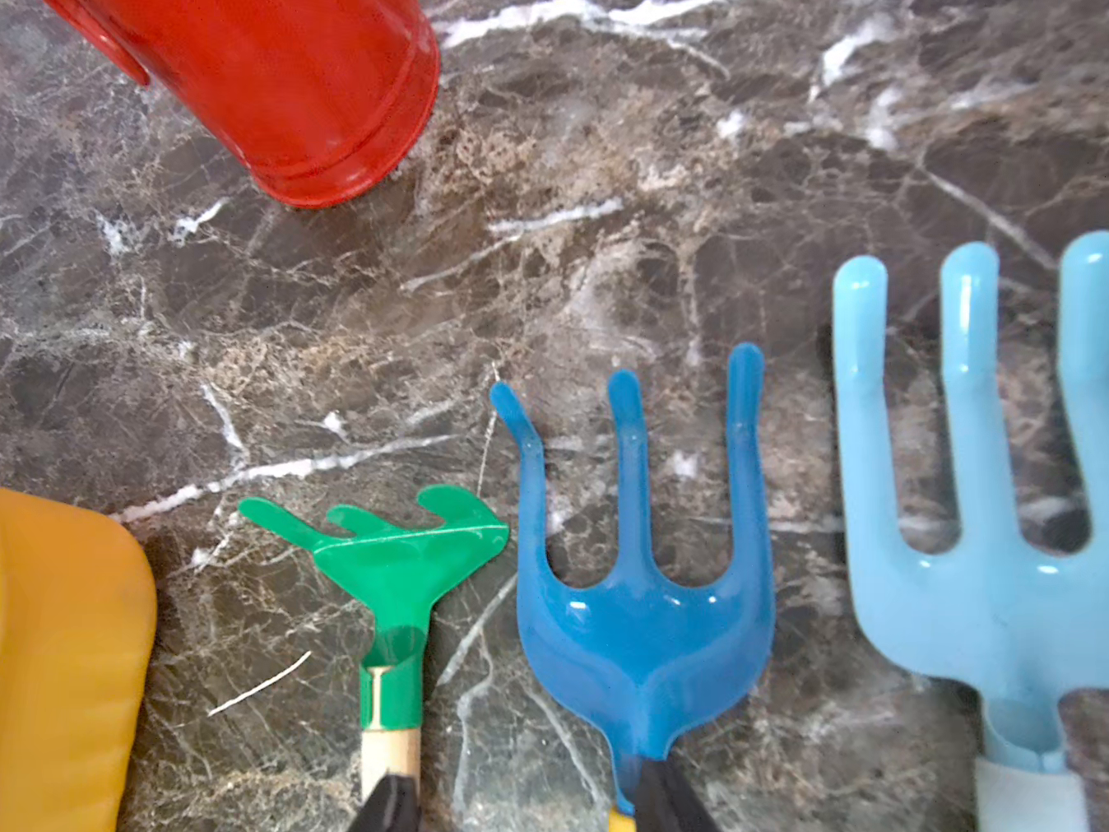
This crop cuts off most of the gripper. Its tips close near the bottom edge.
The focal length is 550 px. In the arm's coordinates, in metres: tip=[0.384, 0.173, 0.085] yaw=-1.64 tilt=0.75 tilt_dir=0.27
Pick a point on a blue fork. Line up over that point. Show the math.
Blue fork: at (645, 649)
Going straight down, the gripper lands at: (600, 739)
Offset right in the picture ≈ 0.014 m
Offset up in the picture ≈ 0.024 m
Picture right, in the arm's axes = (cos(yaw), sin(yaw)) = (cos(-1.64), sin(-1.64)) = (-0.069, -0.998)
Picture up, in the arm's axes = (-sin(yaw), cos(yaw)) = (0.998, -0.069)
Move = offset right × picture right + offset up × picture up = 0.014 × (-0.069, -0.998) + 0.024 × (0.998, -0.069) = (0.023, -0.016) m
New position = tip + move = (0.384, 0.173) + (0.023, -0.016) = (0.407, 0.157) m
Length of the move = √(0.023² + (-0.016)²) = 0.028 m
Lined up already (within 0.02 m)? 0.028 ≥ 0.02, so no
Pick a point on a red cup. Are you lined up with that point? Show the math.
Red cup: at (305, 76)
Going straight down, the gripper lands at: (600, 739)
Offset right in the picture ≈ -0.082 m
Offset up in the picture ≈ 0.190 m
Picture right, in the arm's axes = (cos(yaw), sin(yaw)) = (cos(-1.64), sin(-1.64)) = (-0.069, -0.998)
Picture up, in the arm's axes = (-sin(yaw), cos(yaw)) = (0.998, -0.069)
Move = offset right × picture right + offset up × picture up = -0.082 × (-0.069, -0.998) + 0.190 × (0.998, -0.069) = (0.195, 0.069) m
New position = tip + move = (0.384, 0.173) + (0.195, 0.069) = (0.579, 0.242) m
Length of the move = √(0.195² + 0.069²) = 0.207 m
Lined up (within 0.02 m)? 0.207 ≥ 0.02, so no
